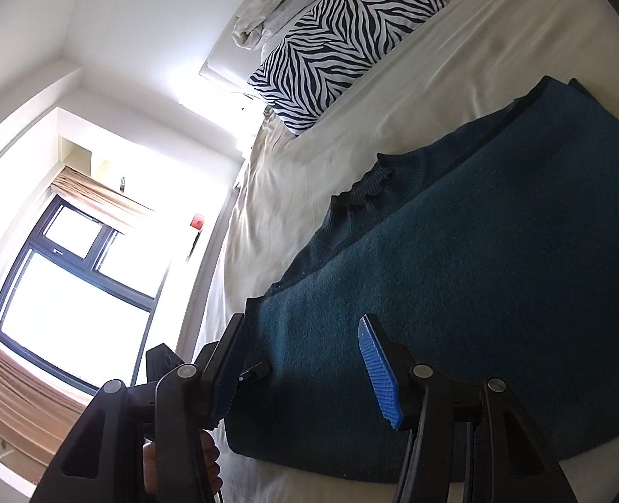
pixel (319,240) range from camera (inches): 13.5
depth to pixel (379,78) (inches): 17.4
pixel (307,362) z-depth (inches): 10.1
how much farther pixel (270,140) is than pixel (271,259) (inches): 22.2
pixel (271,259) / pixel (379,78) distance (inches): 16.9
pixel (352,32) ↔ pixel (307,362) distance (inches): 28.3
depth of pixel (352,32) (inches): 19.2
